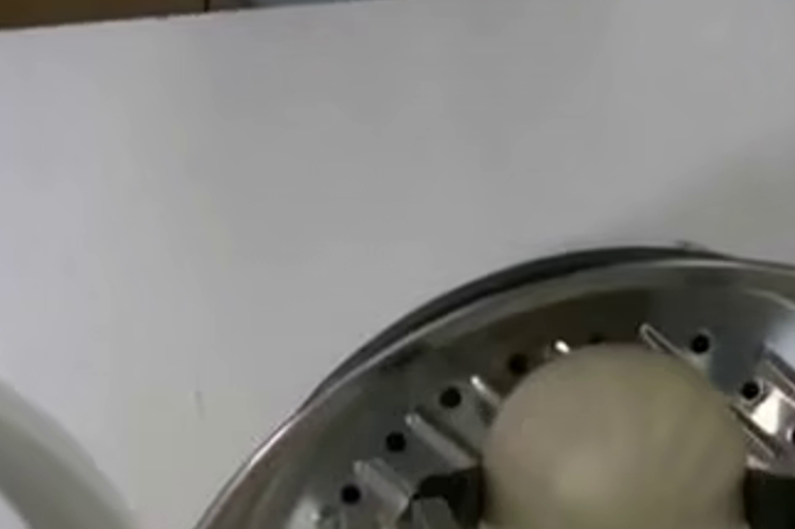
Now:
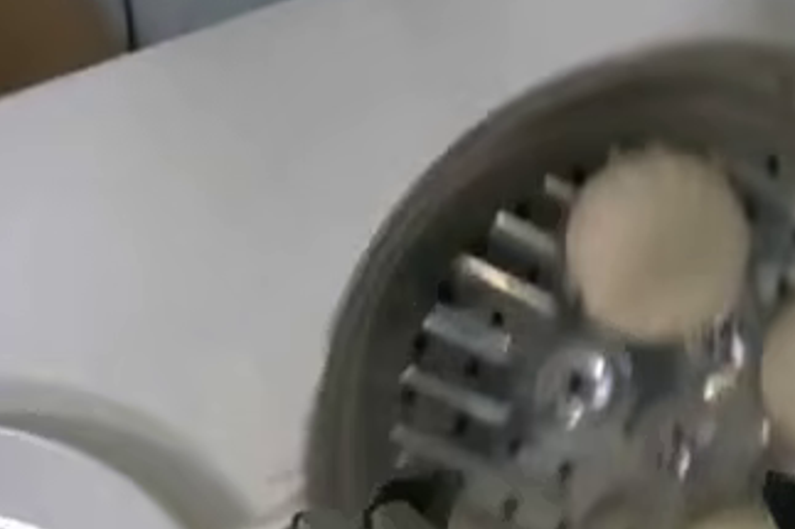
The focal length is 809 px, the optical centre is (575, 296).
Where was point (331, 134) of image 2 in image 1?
[352, 165]
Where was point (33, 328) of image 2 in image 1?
out of view
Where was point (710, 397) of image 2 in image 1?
out of view
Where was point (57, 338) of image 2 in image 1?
out of view
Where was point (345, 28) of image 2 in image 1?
[402, 49]
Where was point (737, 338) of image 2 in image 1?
out of view
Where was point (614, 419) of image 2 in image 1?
out of view
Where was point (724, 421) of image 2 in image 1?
out of view
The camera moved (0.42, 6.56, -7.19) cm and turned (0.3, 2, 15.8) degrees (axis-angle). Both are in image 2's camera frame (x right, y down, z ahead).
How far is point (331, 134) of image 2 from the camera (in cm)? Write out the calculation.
Match in image 1: (352, 165)
Lens distortion: small
Corrected for the turn = (352, 165) rotated by (-0.3, -2, -15.8) degrees = (295, 238)
Shift in y = 238 − 134 = 104 px
Pixels from centre = 238 − 296 = -58 px
Depth = (focal length × move down − pixels from centre × move ahead) ÷ shift = (809 × 6.56 − (-58) × (-7.19)) ÷ 104 = (5307.04 − 417.02) ÷ 104 = 4890.02 ÷ 104 = 47.0 cm
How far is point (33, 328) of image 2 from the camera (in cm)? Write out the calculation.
Match in image 1: out of view, so can't triangulate
Depth by eye ≈ 43.6 cm
